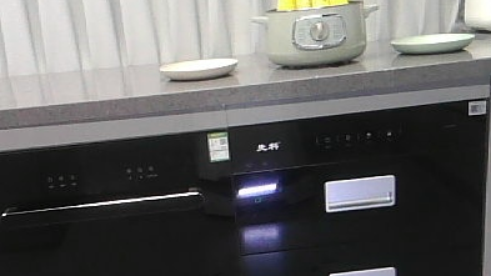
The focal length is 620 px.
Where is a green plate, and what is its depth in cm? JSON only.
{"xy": [432, 43], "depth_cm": 147.0}
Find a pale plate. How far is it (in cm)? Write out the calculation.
Pixel: (199, 68)
Edges: (160, 69), (234, 69)
Size in pixels = 234 - 160 = 74 px
Real size ≈ 17.9 cm
Distance = focal length · real size / size in pixels = 620 · 17.9 / 74 = 150.0 cm
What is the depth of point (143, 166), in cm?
138.3
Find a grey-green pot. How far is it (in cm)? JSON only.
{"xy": [314, 38], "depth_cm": 140.8}
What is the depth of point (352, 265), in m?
1.51
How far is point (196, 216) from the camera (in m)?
1.43
